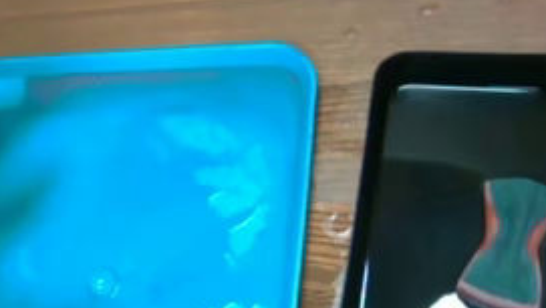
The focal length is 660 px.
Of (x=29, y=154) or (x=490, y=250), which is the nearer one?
(x=490, y=250)

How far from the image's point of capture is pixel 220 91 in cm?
61.0

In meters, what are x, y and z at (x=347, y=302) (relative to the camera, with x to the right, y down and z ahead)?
(0.055, 0.113, 0.497)

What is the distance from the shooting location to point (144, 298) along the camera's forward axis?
0.533 metres

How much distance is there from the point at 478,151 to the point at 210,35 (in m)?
0.271

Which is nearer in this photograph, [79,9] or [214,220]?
[214,220]

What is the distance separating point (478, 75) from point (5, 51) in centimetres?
47.8

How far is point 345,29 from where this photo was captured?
61.6 centimetres

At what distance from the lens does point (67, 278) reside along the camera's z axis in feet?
1.823

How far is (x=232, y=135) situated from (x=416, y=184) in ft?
0.532

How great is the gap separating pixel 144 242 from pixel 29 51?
275 millimetres

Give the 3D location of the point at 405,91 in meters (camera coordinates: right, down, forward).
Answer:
(0.107, -0.050, 0.566)

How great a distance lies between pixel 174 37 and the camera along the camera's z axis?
653 millimetres

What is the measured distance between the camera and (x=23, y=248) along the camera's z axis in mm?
578

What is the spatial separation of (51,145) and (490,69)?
1.294 feet

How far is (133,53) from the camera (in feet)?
2.091

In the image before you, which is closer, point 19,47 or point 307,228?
point 307,228

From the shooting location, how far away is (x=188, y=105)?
0.610 metres

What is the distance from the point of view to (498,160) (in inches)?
20.77

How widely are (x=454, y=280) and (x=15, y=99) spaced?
45.8 cm

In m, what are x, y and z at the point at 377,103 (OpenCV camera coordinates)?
(0.081, -0.039, 0.548)
